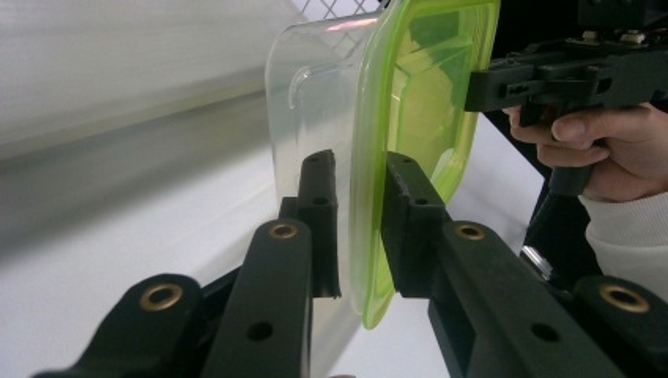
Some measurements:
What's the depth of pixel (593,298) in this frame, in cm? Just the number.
6
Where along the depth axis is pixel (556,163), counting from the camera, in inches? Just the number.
10
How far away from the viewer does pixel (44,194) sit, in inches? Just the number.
6
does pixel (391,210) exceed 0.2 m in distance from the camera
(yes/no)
no
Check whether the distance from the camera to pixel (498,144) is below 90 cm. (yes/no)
yes
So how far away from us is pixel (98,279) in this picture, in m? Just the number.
0.16
